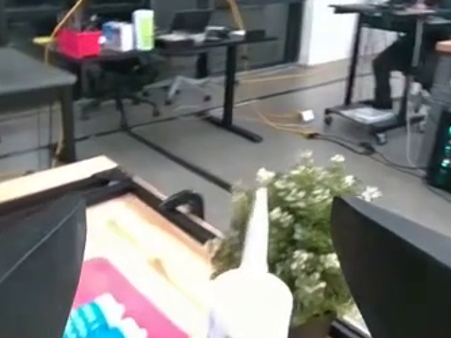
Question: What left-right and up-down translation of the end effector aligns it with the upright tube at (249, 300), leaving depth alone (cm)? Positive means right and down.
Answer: 3.3, 12.5

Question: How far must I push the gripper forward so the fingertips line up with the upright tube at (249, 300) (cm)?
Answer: 11.1

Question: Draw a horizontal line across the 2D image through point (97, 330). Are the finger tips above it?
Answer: yes

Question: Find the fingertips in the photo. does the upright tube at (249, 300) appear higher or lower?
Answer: lower

